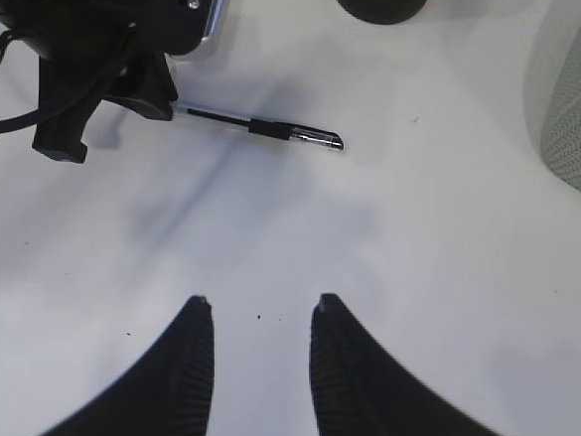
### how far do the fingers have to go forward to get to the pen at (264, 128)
Approx. 23.8 cm.

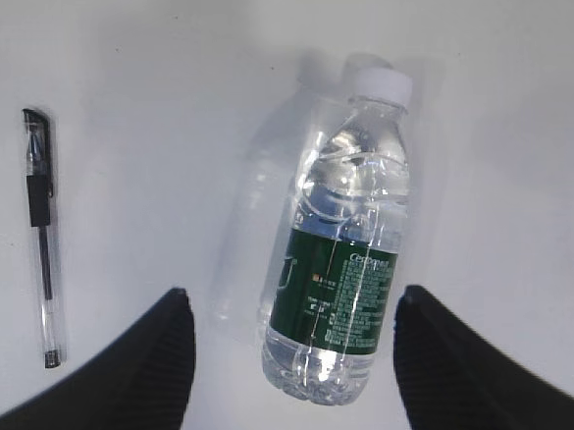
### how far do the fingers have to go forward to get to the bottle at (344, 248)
Approx. 10.5 cm.

